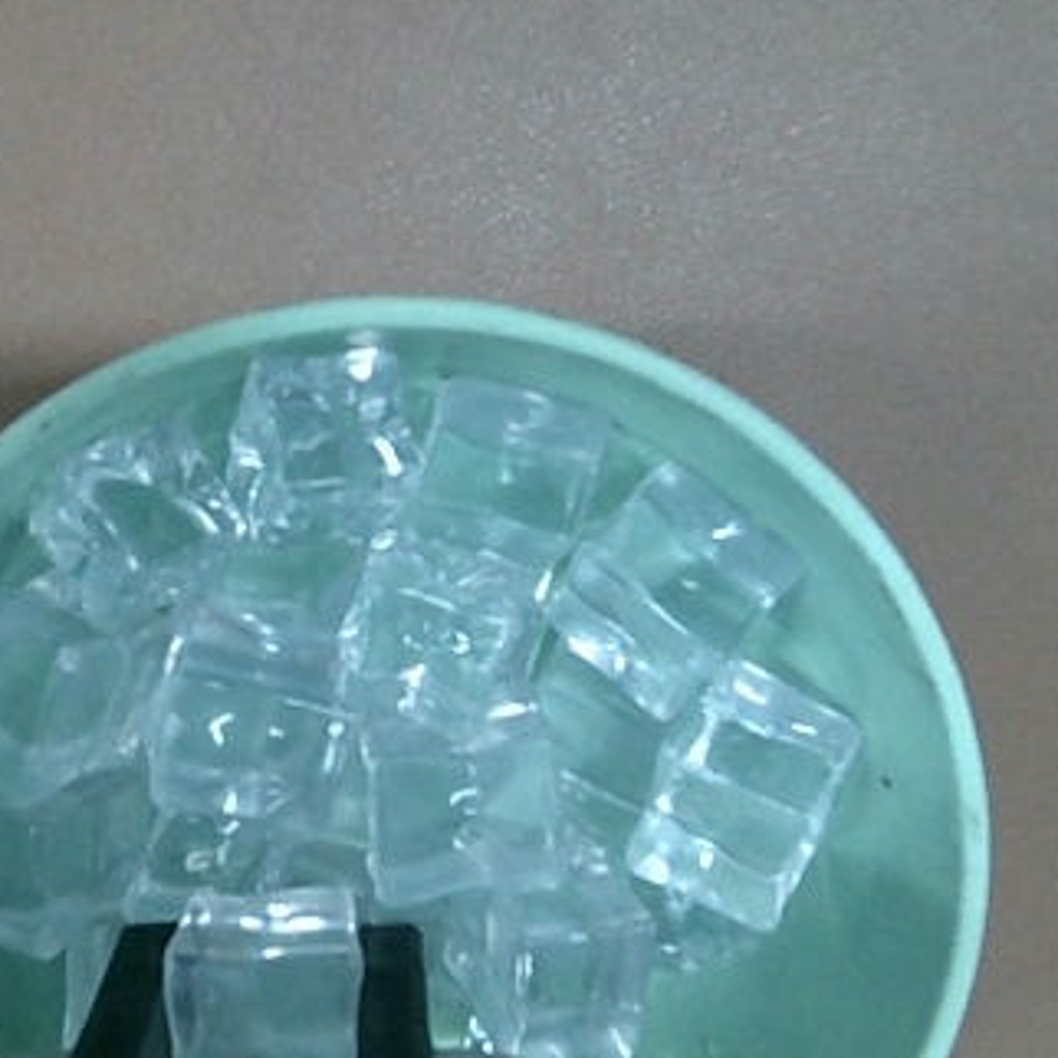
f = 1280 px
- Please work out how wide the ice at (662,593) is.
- The width across the ice at (662,593) works out to 2.6 cm.
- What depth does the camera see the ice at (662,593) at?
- From the viewpoint of this photo, the ice at (662,593) is 15.8 cm away.
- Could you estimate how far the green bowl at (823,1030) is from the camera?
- From where the picture was taken, the green bowl at (823,1030) is about 15.7 cm away.
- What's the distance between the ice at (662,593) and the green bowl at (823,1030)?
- A straight line from the ice at (662,593) to the green bowl at (823,1030) would be 5.8 cm long.
